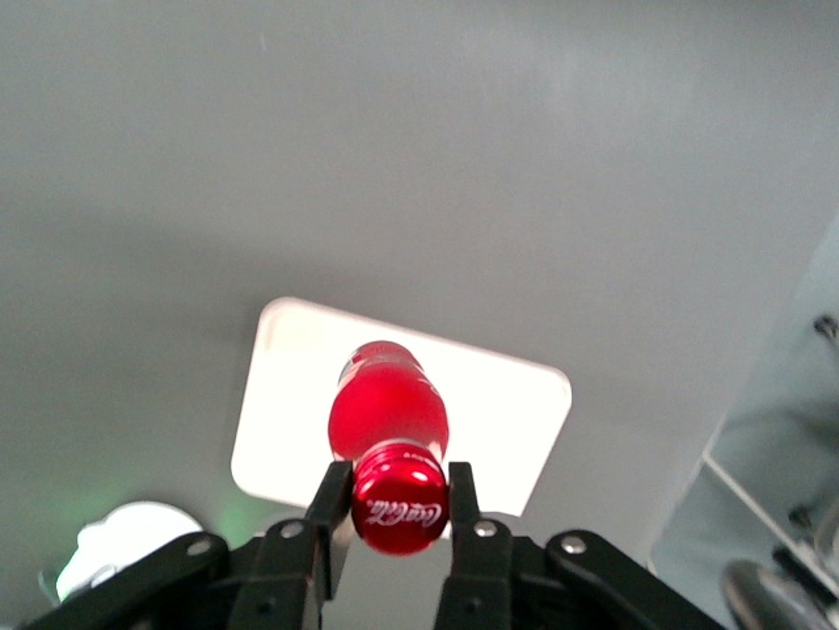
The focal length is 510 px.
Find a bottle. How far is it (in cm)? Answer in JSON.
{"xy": [388, 425], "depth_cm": 18.9}
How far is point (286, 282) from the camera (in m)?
0.556
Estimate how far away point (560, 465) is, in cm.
65.5
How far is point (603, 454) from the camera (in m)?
0.654
